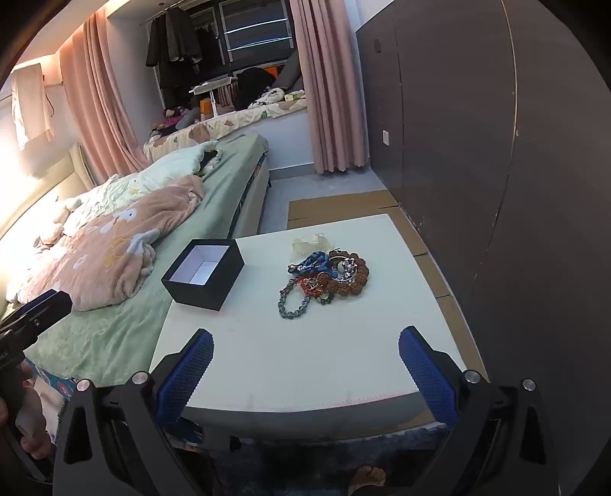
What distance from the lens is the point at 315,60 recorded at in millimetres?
1153

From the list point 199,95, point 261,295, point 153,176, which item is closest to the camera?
point 261,295

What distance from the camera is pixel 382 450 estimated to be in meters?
0.46

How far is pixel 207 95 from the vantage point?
66.76 inches

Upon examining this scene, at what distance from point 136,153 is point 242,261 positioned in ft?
6.78

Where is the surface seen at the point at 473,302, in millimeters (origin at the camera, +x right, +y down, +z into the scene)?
(587, 144, 660)

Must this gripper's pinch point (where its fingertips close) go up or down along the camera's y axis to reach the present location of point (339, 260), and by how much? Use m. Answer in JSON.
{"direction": "up", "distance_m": 0.038}

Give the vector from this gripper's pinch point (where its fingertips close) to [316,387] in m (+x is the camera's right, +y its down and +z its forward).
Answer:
(0.012, 0.111, 0.120)

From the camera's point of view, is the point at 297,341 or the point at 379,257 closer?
the point at 297,341

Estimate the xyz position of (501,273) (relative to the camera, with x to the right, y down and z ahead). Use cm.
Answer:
(56.4, 3.4, 49.9)

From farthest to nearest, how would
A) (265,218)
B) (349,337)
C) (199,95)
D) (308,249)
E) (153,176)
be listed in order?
(199,95) > (265,218) > (153,176) > (308,249) > (349,337)

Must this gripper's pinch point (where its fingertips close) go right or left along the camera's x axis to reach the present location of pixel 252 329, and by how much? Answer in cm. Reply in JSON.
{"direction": "left", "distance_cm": 7.8}

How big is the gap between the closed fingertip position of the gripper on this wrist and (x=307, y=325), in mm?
198

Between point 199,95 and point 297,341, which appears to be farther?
point 199,95

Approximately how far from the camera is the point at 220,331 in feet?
1.09

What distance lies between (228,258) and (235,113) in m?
1.72

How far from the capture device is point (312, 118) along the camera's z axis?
4.775ft

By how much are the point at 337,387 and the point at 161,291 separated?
15.54 inches

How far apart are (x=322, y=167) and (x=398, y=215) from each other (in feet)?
2.53

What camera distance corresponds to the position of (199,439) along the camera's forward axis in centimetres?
34.0

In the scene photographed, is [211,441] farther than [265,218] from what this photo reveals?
No

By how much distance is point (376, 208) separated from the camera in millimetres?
1348

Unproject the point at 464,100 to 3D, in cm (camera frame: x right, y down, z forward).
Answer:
(49.6, -50.3, 46.9)

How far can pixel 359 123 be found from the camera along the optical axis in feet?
4.93

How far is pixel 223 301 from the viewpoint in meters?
0.38

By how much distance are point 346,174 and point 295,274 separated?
162.4 cm

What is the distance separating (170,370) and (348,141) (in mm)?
1860
